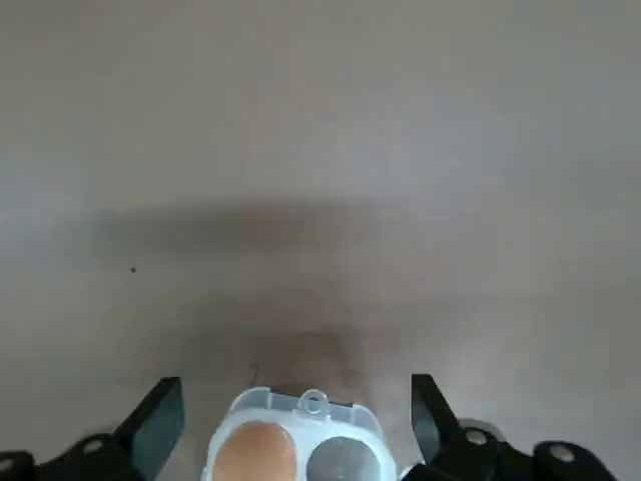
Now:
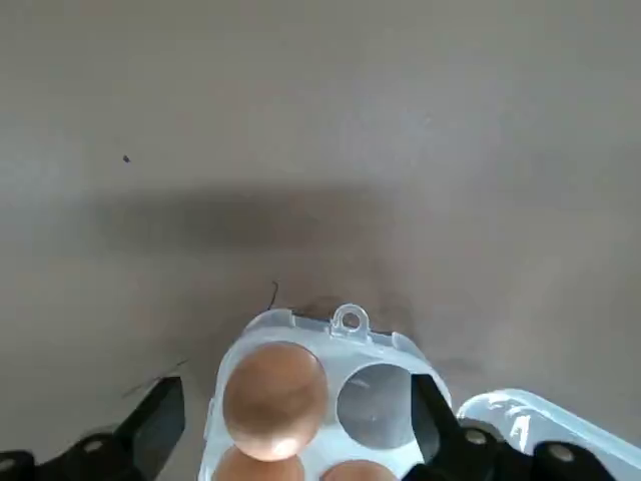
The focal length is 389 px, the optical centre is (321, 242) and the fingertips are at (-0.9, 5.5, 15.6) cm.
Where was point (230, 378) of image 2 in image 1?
[218, 456]
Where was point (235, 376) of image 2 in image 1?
[222, 454]
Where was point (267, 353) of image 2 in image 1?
[248, 431]
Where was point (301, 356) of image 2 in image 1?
[275, 433]
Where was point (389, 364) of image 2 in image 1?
[346, 436]
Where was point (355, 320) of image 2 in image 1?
[316, 403]
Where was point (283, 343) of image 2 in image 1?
[261, 422]
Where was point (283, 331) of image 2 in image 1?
[261, 412]
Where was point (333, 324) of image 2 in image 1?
[299, 406]
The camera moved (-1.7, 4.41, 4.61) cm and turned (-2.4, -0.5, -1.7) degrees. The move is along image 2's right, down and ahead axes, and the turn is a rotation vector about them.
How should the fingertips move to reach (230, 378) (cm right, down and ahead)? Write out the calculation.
Match in image 1: (218, 456)
Lens distortion: small
With the camera's turn undone = (218, 456) rotated by (2.4, 0.5, 1.7) degrees = (218, 432)
Disparity in y = 432 − 378 = 54 px
Pixels from centre = 432 − 242 = 190 px
Depth = (focal length × move down − pixels from centre × move ahead) ÷ disparity = (389 × 4.41 − 190 × 4.61) ÷ 54 = (1715.49 − 875.9) ÷ 54 = 839.59 ÷ 54 = 15.5 cm
Right of the camera = (x − centre x) × depth ÷ focal length = (230 − 321) × 15.5 ÷ 389 = -3.6 cm
Down from the camera = (y − centre y) × depth ÷ focal length = (378 − 242) × 15.5 ÷ 389 = 5.4 cm
From the fingertips = (right, down, depth) − fingertips = (-3.6, 5.4, 15.5) − (-0.9, 5.5, 15.6) = (-2.7, -0.1, -0.1) cm
Between the fingers? maybe
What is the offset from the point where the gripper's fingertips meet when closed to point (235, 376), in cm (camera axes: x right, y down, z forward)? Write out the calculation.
Match in image 1: (222, 454)
Lens distortion: small
With the camera's turn undone = (222, 454) rotated by (2.4, 0.5, 1.7) degrees = (222, 430)
Disparity in y = 430 − 376 = 54 px
Pixels from centre = 430 − 242 = 188 px
Depth = (focal length × move down − pixels from centre × move ahead) ÷ disparity = (389 × 4.41 − 188 × 4.61) ÷ 54 = (1715.49 − 866.68) ÷ 54 = 848.81 ÷ 54 = 15.7 cm
Right of the camera = (x − centre x) × depth ÷ focal length = (235 − 321) × 15.7 ÷ 389 = -3.5 cm
Down from the camera = (y − centre y) × depth ÷ focal length = (376 − 242) × 15.7 ÷ 389 = 5.4 cm
From the fingertips = (right, down, depth) − fingertips = (-3.5, 5.4, 15.7) − (-0.9, 5.5, 15.6) = (-2.6, -0.1, 0.1) cm
Between the fingers? maybe
